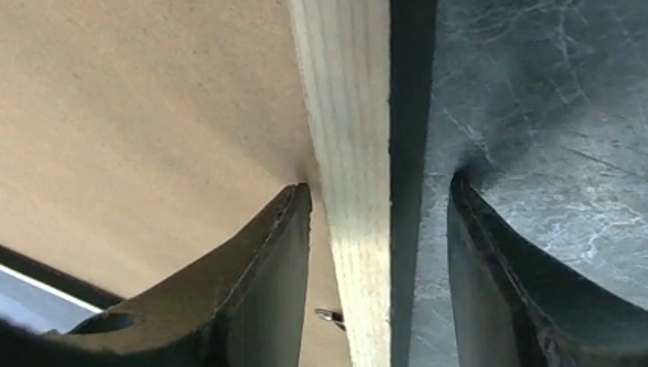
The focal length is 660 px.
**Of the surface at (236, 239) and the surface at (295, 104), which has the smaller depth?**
Of the surface at (295, 104) and the surface at (236, 239), the one nearer the lens is the surface at (236, 239).

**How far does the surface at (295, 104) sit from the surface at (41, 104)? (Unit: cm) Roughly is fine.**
distance from the surface at (41, 104) to the surface at (295, 104) is roughly 9 centimeters

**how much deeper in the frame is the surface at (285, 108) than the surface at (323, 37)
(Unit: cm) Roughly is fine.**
Behind the surface at (323, 37), at a greater camera distance, sits the surface at (285, 108), by 3 centimeters.

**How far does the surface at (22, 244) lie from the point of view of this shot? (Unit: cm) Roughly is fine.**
Judging by eye, the surface at (22, 244) is 37 centimeters from the camera.

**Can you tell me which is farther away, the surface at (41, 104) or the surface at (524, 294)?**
Comparing the surface at (524, 294) and the surface at (41, 104), the more distant object is the surface at (41, 104).

